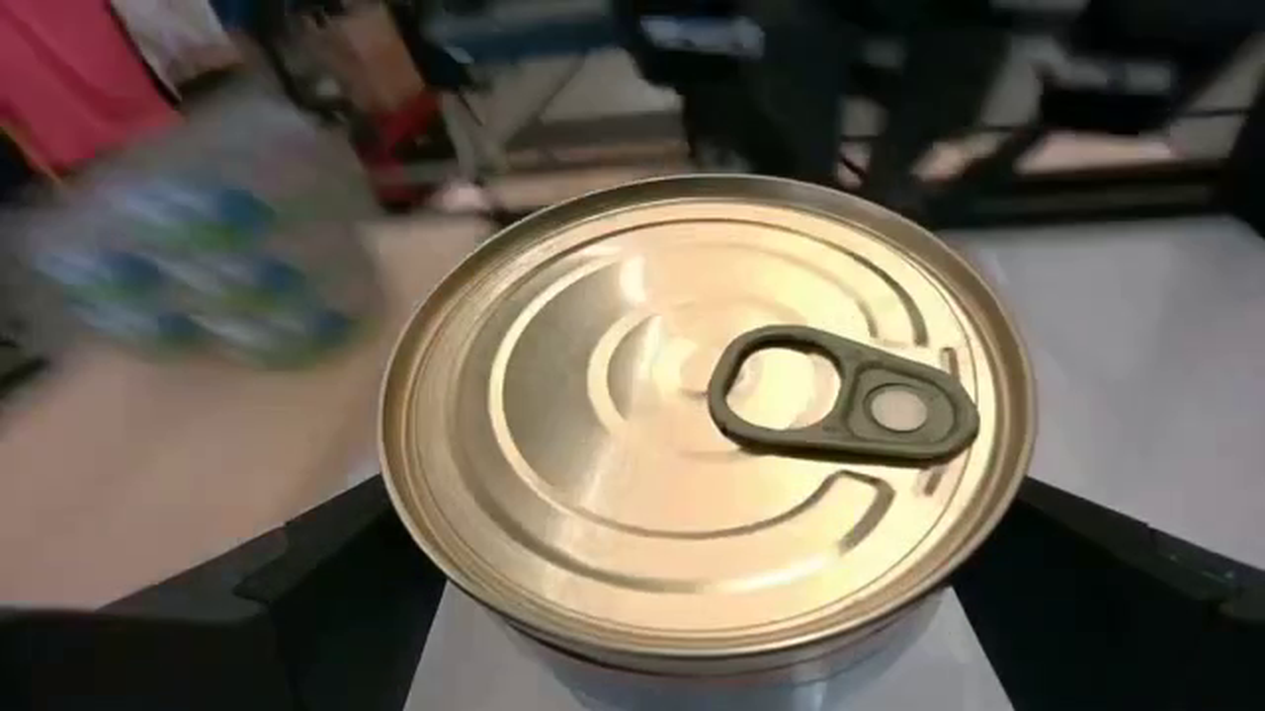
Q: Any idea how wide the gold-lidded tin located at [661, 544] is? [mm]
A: Best guess: 84 mm.
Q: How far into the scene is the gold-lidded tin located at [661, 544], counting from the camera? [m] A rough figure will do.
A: Roughly 0.07 m from the viewpoint.
